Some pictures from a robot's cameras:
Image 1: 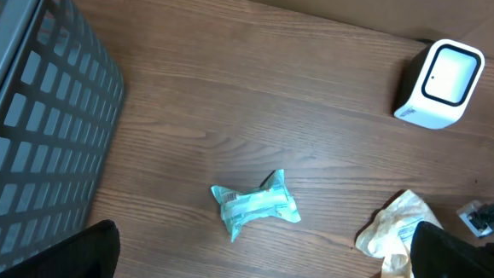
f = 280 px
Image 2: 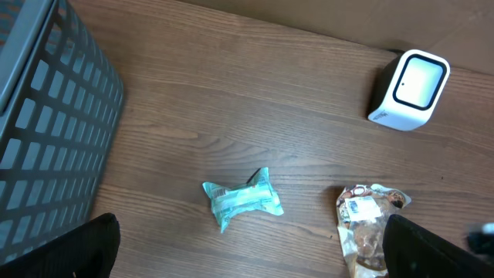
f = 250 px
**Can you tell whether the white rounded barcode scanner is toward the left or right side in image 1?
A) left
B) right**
B

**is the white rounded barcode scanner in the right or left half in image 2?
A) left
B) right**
B

